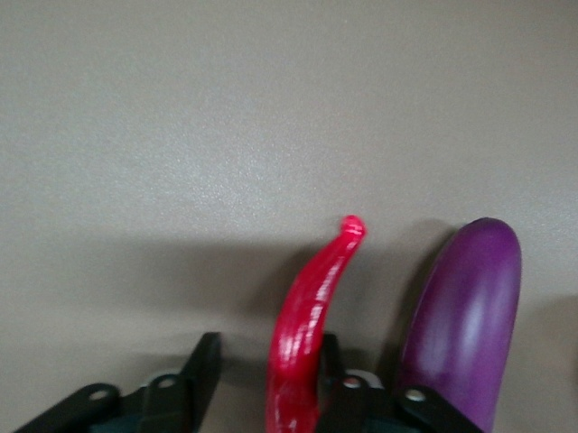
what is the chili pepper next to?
it's next to the eggplant, between the black gripper jaws.
How far off is the chili located at (312, 306) from whoever took this picture in inches? Roughly is fine.
5 in
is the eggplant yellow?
no, it's purple
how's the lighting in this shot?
it's fairly dim, with soft shadows on the surface and some shiny highlights.
